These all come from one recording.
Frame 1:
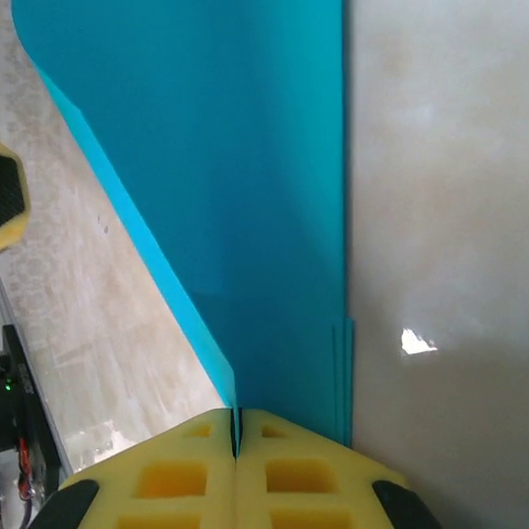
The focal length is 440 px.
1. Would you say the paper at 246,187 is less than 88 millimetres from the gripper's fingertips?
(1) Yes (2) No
(1)
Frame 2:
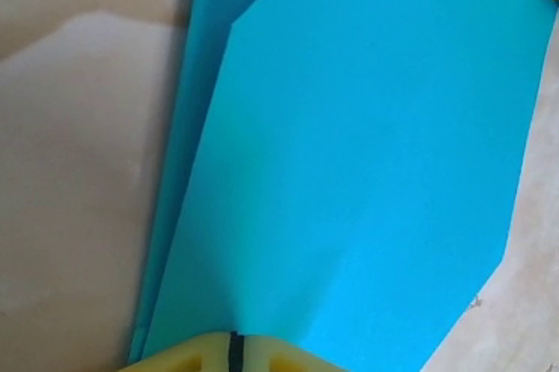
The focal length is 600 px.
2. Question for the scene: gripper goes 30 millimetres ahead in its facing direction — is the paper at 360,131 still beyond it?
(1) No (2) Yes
(1)
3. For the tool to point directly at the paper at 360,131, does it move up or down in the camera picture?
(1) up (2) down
(1)
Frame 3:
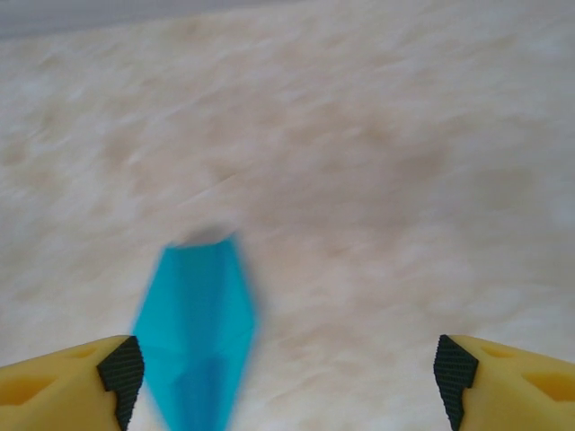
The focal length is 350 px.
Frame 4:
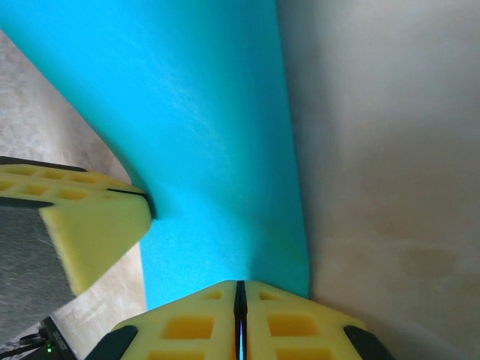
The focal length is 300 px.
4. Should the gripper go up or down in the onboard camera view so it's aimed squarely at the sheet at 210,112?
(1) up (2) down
(1)
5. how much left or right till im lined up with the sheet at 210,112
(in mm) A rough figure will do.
9 millimetres to the left
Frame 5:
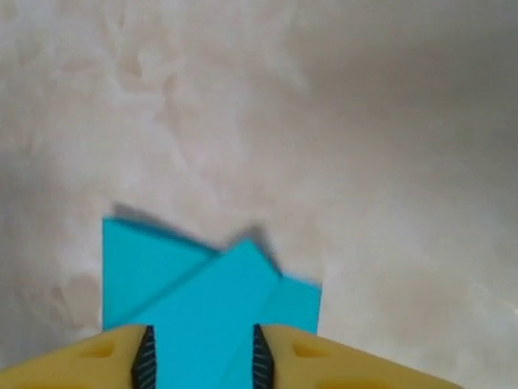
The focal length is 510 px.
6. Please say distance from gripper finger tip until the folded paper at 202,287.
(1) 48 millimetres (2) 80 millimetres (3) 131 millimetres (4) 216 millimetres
(2)
